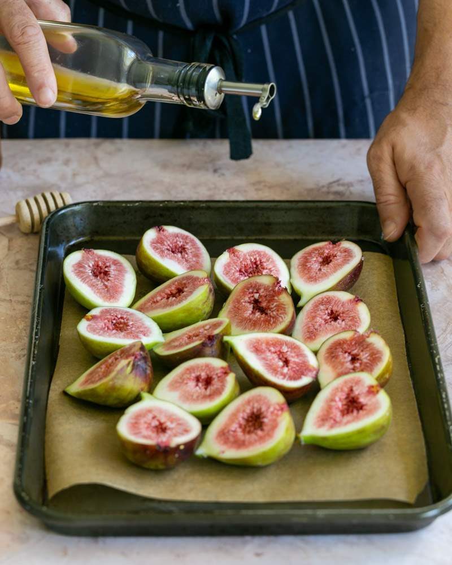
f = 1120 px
Give your best guess for how wide the halved fig seen at 251,430 is. Tell me briefly.
Close to 1.7in.
What's the minimum gripper opening that fits around the brown parchment paper? Tell me briefly.
roughly 8.9in
How far from the camera would you say the brown parchment paper is? Tell me briefly.
Estimated at 26.2in.
Straight-line distance, the brown parchment paper seen at 220,481 to the halved fig seen at 251,430? Tell me briefly.
roughly 1.4in
